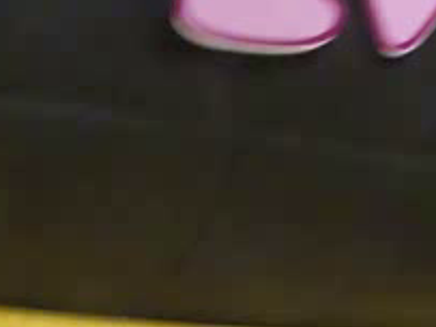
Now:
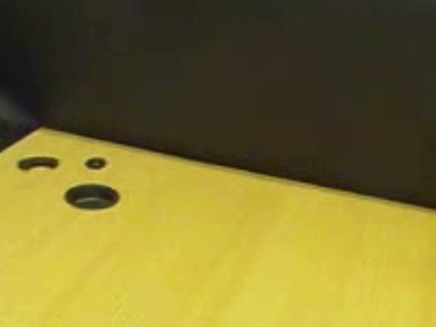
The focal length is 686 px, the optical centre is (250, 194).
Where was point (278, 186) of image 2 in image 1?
[11, 319]
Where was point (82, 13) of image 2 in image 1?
out of view
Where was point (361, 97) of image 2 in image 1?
[79, 227]
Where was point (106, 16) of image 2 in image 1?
out of view
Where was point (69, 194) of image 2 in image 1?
out of view
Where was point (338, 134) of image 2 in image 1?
[61, 266]
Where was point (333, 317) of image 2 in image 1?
out of view
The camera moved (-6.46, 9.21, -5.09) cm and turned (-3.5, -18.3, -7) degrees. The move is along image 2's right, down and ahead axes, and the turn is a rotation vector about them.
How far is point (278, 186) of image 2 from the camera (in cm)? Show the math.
Match in image 1: (11, 319)
Lens distortion: too large to triangulate
Estimated depth ≈ 74.4 cm
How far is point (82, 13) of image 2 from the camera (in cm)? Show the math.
Match in image 1: out of view, so can't triangulate
Estimated depth ≈ 63.5 cm
